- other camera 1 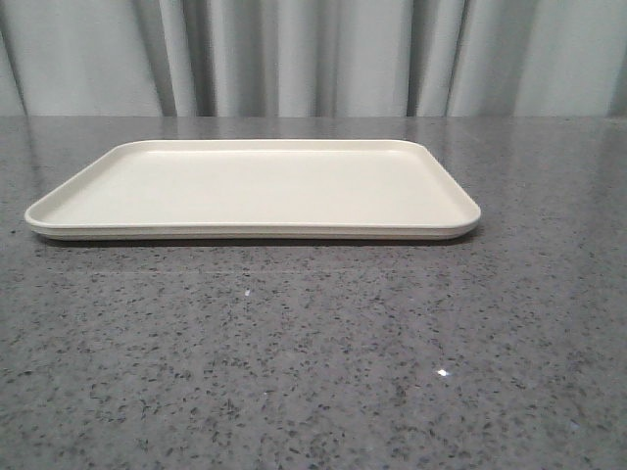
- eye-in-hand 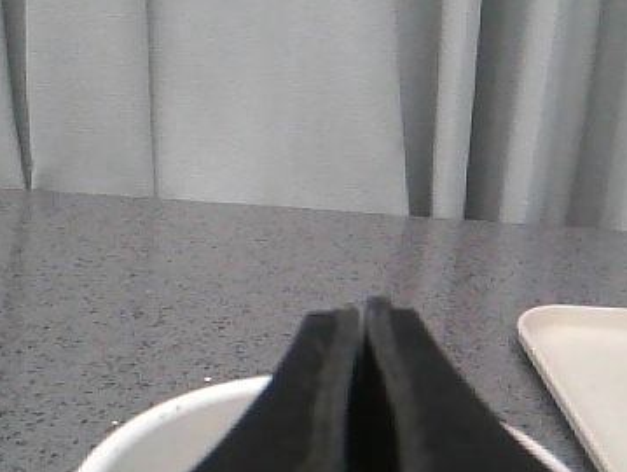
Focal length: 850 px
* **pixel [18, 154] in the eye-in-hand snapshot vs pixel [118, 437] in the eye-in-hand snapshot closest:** Pixel [118, 437] in the eye-in-hand snapshot.
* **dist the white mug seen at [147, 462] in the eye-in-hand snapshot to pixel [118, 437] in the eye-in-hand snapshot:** 8 mm.
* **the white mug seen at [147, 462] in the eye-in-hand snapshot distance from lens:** 185 mm.
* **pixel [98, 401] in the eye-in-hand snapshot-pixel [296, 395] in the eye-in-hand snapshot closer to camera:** Pixel [296, 395] in the eye-in-hand snapshot.
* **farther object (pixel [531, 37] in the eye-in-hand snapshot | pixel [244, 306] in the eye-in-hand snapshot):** Pixel [531, 37] in the eye-in-hand snapshot.
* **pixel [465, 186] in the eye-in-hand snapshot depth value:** 662 mm.
